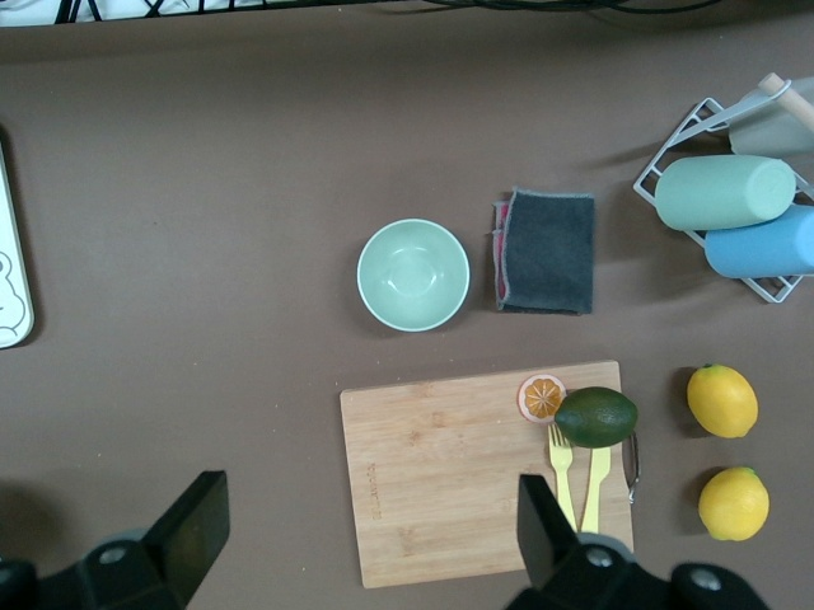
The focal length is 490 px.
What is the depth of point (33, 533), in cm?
58.0
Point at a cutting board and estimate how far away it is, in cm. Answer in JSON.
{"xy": [482, 469], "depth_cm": 57.9}
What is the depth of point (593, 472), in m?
0.582
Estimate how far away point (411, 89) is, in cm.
57.3
